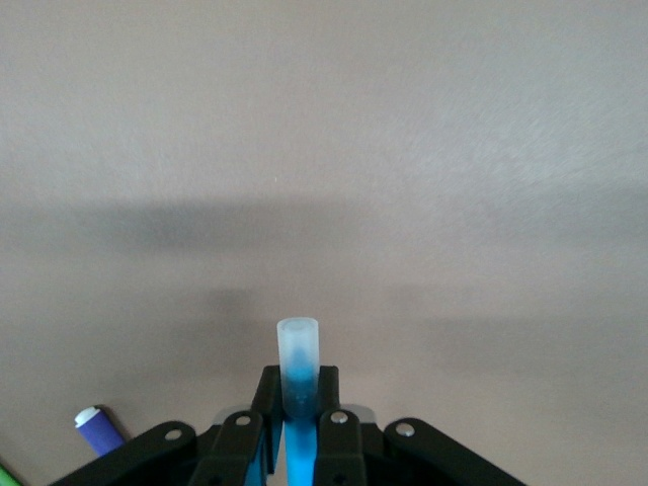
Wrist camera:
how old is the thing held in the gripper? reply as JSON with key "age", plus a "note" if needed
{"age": null, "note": "can't tell from the photo"}
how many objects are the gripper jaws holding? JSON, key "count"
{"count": 1}
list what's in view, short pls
black gripper, light blue translucent tube-like object, purple-blue object with white tip, bit of something green, plain greyish surface
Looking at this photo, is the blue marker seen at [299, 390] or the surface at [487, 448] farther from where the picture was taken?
surface at [487, 448]
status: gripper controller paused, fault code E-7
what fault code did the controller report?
E-7
